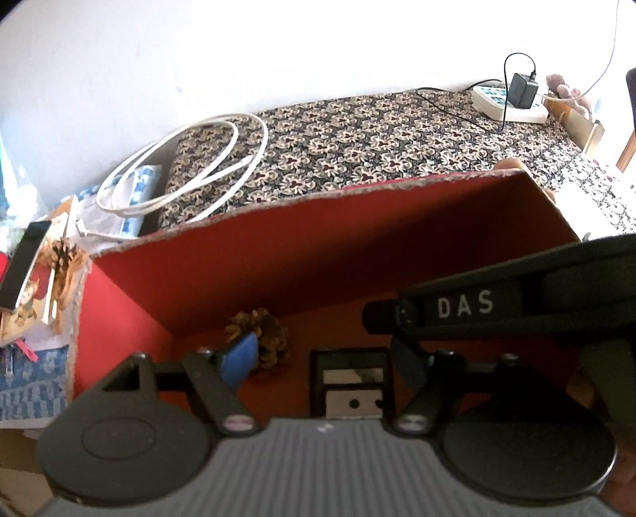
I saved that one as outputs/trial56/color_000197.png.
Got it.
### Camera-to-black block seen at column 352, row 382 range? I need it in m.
0.197 meters

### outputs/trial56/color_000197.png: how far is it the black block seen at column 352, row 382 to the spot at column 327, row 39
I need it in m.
0.505 meters

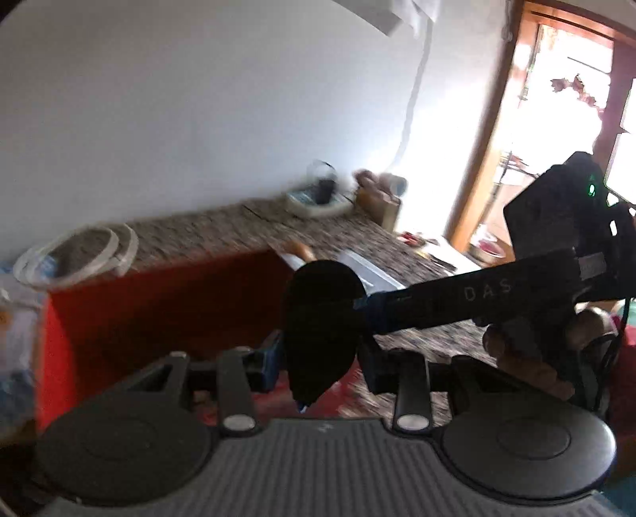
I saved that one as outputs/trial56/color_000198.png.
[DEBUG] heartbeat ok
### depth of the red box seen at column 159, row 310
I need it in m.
0.323 meters

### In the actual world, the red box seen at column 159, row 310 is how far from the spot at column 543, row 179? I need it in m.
0.401 meters

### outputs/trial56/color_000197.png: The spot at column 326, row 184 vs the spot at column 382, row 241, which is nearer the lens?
the spot at column 382, row 241

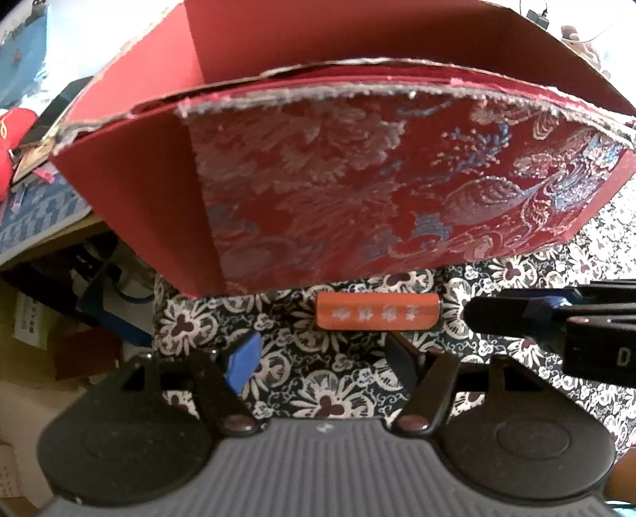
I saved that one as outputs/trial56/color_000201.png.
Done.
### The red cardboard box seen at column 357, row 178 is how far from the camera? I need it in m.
0.092 meters

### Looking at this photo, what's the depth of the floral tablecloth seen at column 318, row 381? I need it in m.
0.150 meters

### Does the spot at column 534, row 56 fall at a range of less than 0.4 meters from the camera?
yes

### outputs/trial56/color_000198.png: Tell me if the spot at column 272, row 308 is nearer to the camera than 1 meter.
yes

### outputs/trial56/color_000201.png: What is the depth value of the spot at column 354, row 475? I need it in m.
0.044 meters

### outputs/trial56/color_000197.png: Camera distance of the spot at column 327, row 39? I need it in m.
0.395 meters

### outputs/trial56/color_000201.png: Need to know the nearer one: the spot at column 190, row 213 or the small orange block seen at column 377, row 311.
the spot at column 190, row 213

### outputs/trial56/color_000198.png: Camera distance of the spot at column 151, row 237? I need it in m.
0.552 meters

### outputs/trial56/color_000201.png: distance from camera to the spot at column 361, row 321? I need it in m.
0.154 meters

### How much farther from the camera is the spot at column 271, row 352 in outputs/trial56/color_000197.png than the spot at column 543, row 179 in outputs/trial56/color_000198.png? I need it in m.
0.063 meters

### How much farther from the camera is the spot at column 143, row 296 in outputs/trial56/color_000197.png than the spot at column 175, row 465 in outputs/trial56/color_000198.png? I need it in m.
0.138 meters

